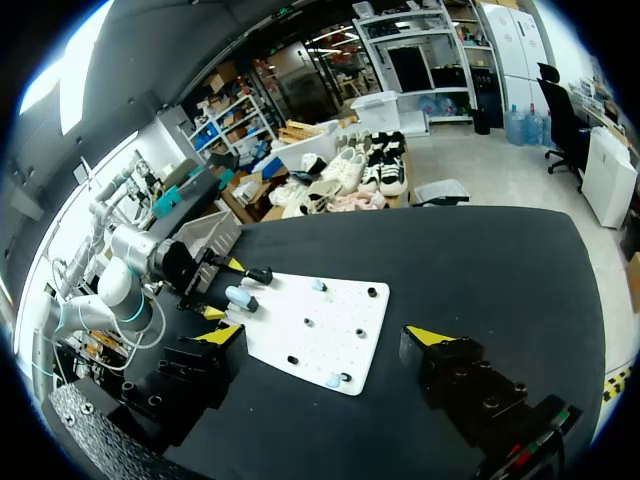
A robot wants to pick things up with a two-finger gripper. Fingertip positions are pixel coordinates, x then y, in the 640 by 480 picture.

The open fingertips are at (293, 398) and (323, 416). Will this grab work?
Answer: No

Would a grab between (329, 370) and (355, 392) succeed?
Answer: Yes

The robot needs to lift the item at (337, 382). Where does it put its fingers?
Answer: [[329, 372], [354, 389]]

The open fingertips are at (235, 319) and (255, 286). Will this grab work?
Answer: Yes

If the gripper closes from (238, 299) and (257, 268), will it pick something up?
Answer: No

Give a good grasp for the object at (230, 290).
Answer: [[239, 313], [251, 291]]

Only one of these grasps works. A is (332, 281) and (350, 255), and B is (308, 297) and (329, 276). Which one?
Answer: B

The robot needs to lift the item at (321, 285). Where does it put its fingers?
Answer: [[315, 297], [325, 278]]

